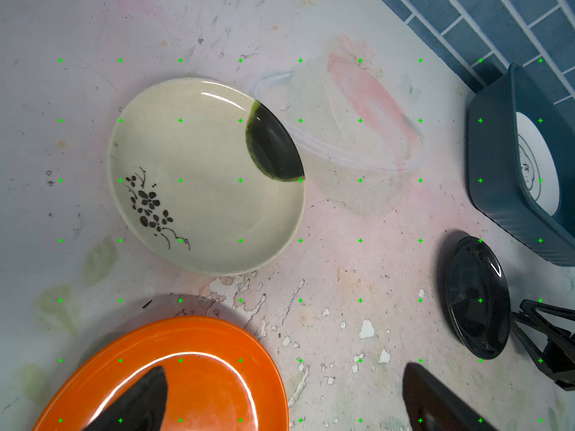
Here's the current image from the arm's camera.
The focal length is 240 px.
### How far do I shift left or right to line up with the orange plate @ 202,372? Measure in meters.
0.056 to the left

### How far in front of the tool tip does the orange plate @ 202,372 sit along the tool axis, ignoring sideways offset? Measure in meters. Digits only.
0.051

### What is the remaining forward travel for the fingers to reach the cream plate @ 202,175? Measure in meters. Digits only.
0.142

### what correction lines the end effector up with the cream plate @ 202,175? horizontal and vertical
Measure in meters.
0.066 to the left, then 0.039 up

